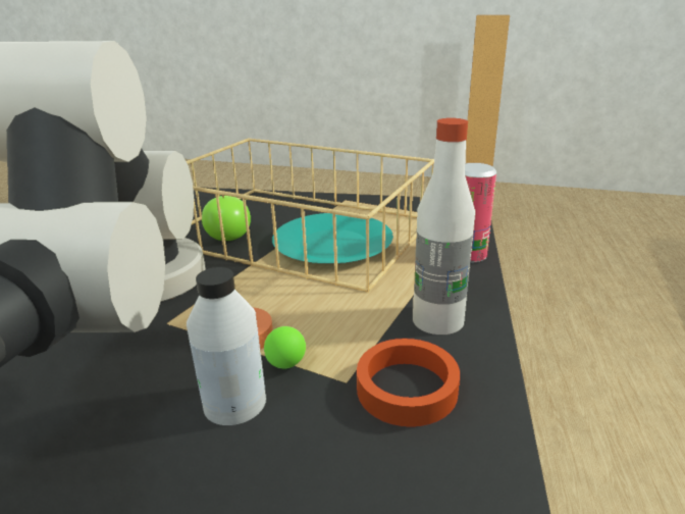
Could you estimate how far the plate at (x=323, y=238) is from the camera?
79.1 centimeters, roughly.
How far is the plate at (x=323, y=238) located from the bottle at (x=444, y=236)?
31.4 centimeters
How much distance separates the camera from the ball at (x=284, y=347)?
Looks like 49.5 centimeters.
Could you estimate how far the bottle at (x=444, y=236) is from the camera?
The depth is 50.7 centimeters.
Which is at a greater distance from the camera, point (x=481, y=182) or point (x=430, y=410)?
That's point (x=481, y=182).
What's the depth to point (x=454, y=268)?
Its depth is about 52.5 centimeters.
Which is at a greater distance from the camera, point (x=232, y=305) or point (x=309, y=295)?
It would be point (x=309, y=295).
For this image, determine the depth of point (x=560, y=319).
Roughly 202.9 centimeters.
